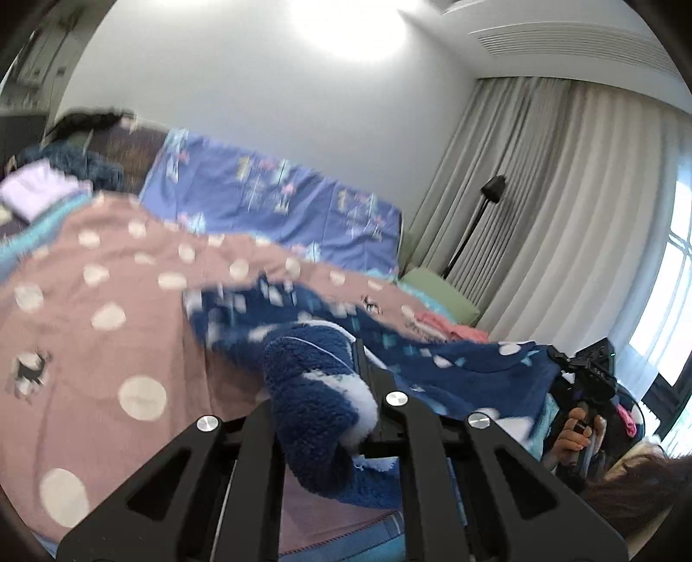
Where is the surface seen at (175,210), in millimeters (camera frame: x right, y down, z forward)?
(-741, -318, 990)

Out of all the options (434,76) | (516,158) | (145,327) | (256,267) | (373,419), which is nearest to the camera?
(373,419)

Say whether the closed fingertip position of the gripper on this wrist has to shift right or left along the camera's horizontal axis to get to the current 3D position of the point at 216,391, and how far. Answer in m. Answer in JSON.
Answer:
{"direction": "left", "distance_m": 0.171}

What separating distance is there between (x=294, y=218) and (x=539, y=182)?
1400mm

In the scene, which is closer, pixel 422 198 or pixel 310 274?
pixel 310 274

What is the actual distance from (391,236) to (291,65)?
1.248 m

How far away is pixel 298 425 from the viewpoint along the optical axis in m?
0.064

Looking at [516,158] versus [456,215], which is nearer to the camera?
[516,158]

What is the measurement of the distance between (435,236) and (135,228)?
1765 millimetres

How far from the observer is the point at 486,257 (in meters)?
1.397

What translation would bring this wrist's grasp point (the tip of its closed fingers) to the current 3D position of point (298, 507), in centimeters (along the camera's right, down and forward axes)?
(-5.0, 21.8, 8.5)

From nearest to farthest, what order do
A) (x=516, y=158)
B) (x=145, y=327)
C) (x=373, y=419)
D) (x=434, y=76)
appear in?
1. (x=373, y=419)
2. (x=145, y=327)
3. (x=516, y=158)
4. (x=434, y=76)

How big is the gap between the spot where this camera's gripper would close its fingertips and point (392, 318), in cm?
91.0

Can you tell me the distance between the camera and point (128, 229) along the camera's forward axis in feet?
1.989

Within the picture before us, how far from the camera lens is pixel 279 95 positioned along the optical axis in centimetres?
122.9

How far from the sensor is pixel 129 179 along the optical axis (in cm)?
88.3

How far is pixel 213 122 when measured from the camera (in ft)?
3.731

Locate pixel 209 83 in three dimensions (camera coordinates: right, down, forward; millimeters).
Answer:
(-740, -1100, 1032)

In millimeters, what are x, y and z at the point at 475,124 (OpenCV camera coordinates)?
(998, -1190, 1581)

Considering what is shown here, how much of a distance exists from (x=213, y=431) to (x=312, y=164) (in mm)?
1602

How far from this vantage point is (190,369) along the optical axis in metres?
0.323

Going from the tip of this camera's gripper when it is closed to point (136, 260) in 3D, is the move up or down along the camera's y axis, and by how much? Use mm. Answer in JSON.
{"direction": "up", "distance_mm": 91}

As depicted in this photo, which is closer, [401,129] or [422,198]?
[401,129]

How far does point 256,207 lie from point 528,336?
1.555 meters

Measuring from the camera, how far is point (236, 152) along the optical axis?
1.164 meters

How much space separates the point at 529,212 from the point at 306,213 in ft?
4.099

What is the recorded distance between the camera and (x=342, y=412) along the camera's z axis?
64 millimetres
